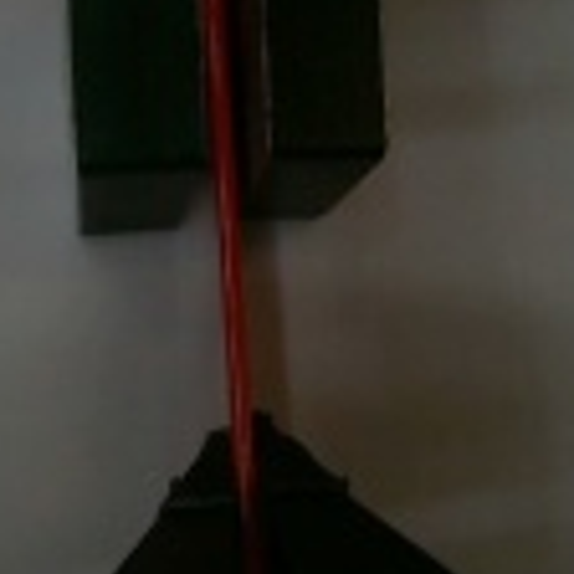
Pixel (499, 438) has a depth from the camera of 15 centimetres.
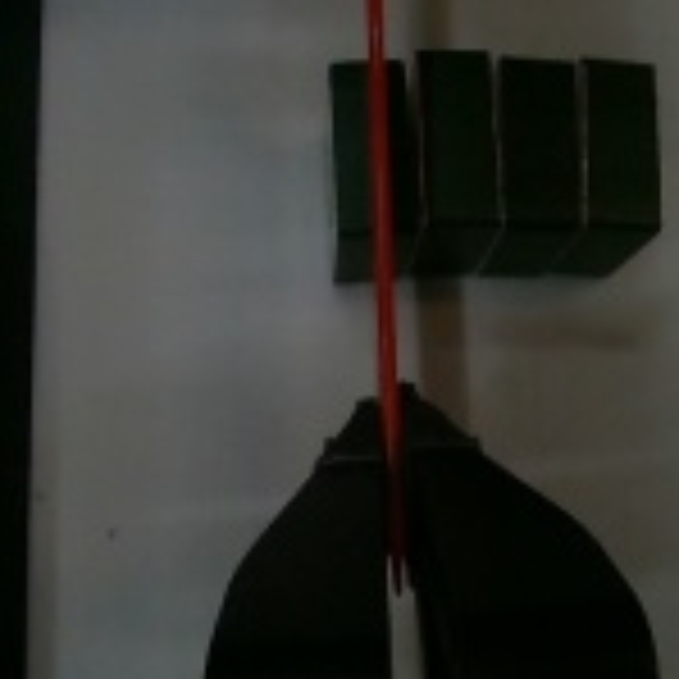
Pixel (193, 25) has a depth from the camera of 22 centimetres.
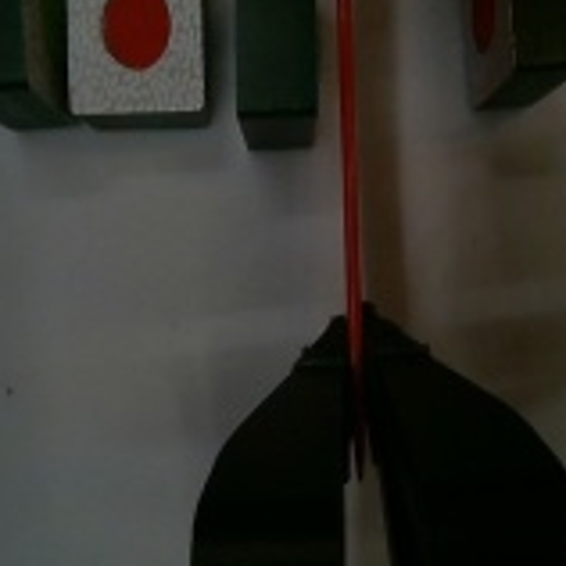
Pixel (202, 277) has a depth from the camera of 16 centimetres.
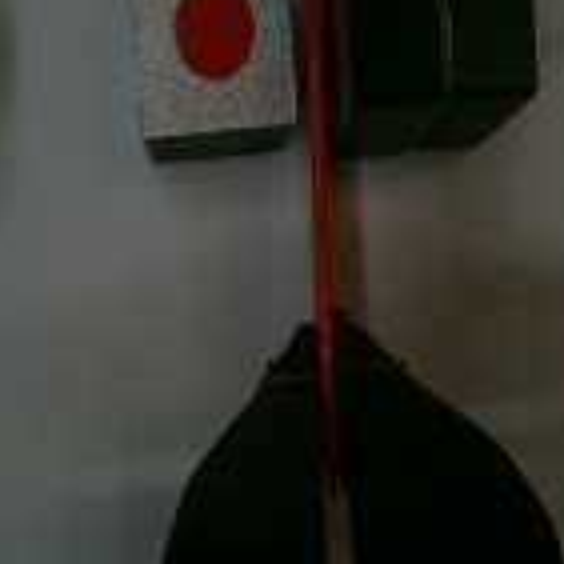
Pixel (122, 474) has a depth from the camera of 14 centimetres.
